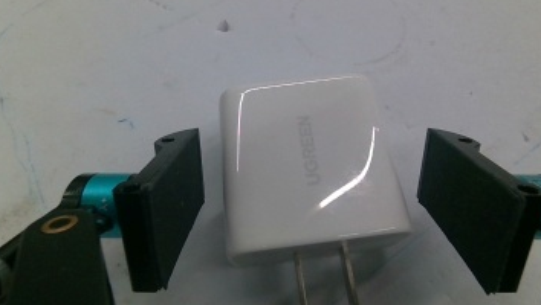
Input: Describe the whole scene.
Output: A glossy power adapter lies on a pale, slightly marked surface between the two open jaws of a gripper. The jaws are dark with teal parts behind them, and light reflects off the adapter's smooth face.
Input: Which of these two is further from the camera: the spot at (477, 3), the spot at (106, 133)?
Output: The spot at (477, 3).
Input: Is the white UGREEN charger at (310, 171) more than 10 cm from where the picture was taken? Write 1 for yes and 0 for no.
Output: 0
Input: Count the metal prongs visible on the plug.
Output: There are two metal prongs visible.
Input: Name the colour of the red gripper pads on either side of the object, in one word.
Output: Black
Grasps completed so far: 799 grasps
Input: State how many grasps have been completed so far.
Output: 799 grasps
